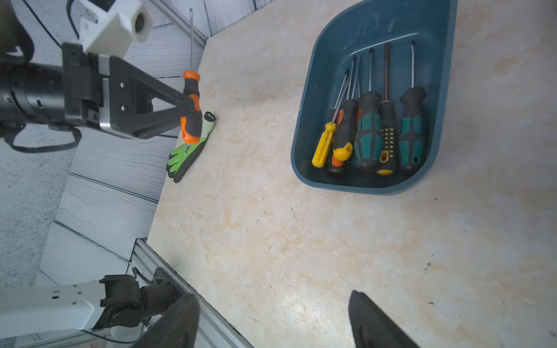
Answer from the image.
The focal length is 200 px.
(1) A person stands in front of the camera, facing it. Which of their hands, left or right, is nearer to the handle at (412,125)?
Solution: left
(2) Suppose the picture were reflected as in a mirror. Where would the handle at (412,125) sit relative to the gripper, right or left?
Solution: left
(3) Pushing the orange-and-black-handled screwdriver at (190,122) from its left side in the image, would it travel toward the edge or the middle of the photo?
Solution: the middle
